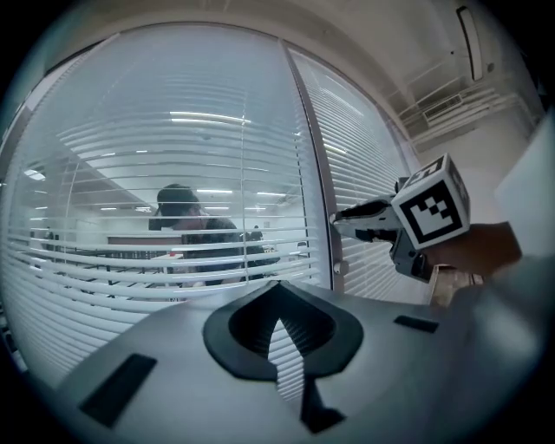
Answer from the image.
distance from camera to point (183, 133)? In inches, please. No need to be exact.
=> Looks like 6in.
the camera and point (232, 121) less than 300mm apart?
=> Yes.
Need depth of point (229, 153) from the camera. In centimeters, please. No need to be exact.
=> Its depth is about 20cm.
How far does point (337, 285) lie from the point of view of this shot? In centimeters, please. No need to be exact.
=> I'd say 24cm.
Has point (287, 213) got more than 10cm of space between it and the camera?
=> Yes.
